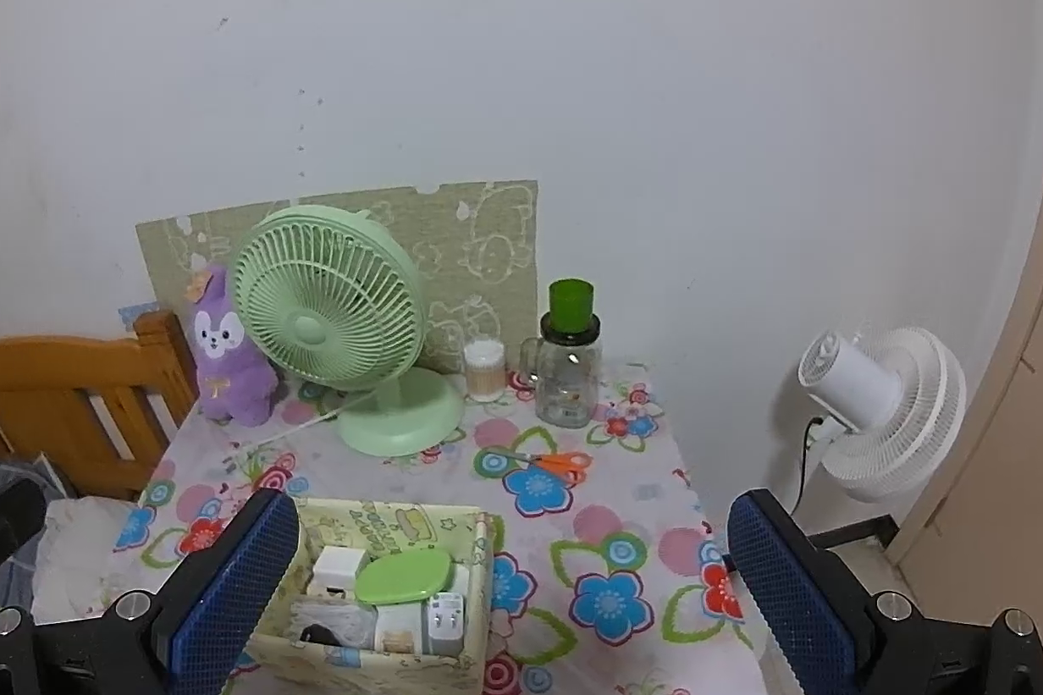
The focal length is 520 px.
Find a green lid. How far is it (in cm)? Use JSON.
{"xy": [569, 298], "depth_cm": 58.1}
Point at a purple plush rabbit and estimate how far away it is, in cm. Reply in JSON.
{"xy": [235, 378], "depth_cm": 64.6}
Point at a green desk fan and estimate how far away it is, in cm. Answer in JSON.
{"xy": [325, 287], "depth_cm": 45.6}
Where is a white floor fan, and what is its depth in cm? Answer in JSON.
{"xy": [894, 394], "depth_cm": 62.4}
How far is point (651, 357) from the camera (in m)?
0.800
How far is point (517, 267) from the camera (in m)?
0.707
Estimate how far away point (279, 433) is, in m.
0.666
